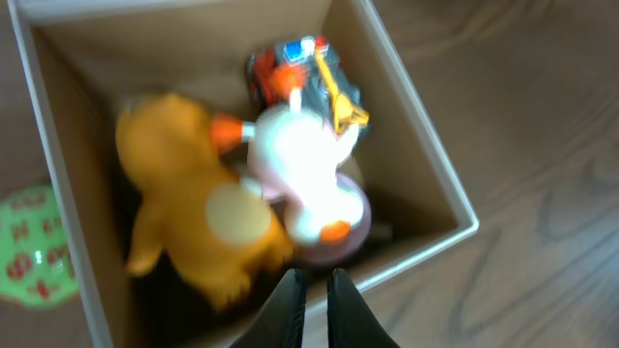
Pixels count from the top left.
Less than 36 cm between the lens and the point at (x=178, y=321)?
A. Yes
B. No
A.
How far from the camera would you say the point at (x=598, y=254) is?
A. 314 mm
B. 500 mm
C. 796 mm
A.
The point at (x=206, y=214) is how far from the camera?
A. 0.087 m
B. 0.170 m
B.
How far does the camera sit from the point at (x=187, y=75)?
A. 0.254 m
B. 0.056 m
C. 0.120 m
A.
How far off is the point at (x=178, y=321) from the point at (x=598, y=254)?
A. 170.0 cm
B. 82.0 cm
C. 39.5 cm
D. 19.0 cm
C.
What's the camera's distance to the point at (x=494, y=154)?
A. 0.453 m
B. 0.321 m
B.
